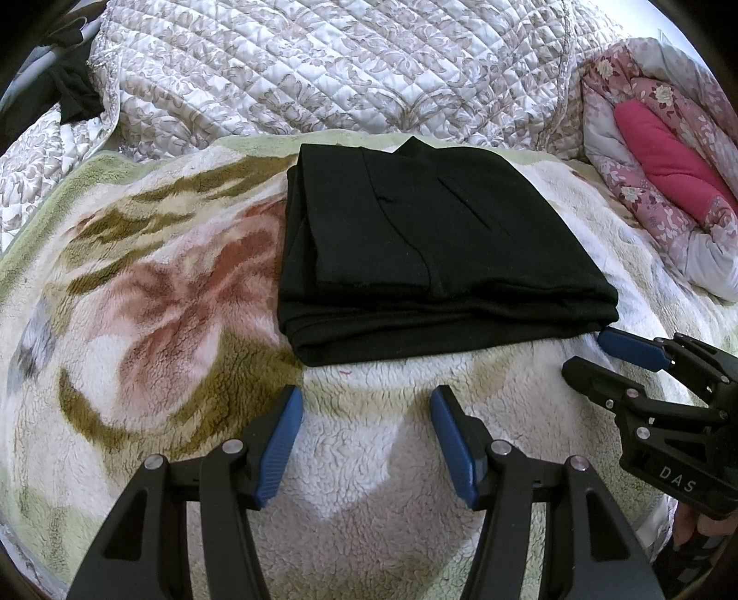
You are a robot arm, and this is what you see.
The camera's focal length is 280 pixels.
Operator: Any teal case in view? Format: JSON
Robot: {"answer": false}
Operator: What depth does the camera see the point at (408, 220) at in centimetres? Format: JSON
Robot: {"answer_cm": 15.8}
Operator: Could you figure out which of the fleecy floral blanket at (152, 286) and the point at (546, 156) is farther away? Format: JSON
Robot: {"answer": "point at (546, 156)"}
